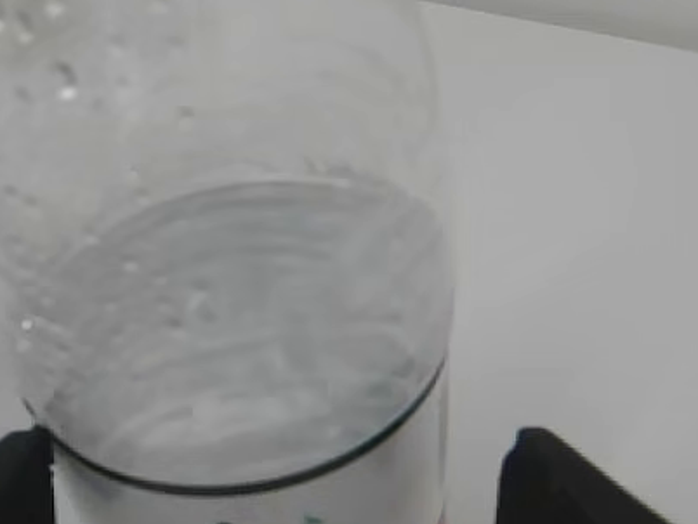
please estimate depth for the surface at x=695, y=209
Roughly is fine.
35 centimetres.
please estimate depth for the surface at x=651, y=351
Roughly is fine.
29 centimetres.
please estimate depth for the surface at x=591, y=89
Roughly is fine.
43 centimetres.
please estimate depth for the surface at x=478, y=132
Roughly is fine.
41 centimetres.
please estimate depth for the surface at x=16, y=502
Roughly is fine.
10 centimetres.
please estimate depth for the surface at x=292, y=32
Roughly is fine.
51 centimetres.
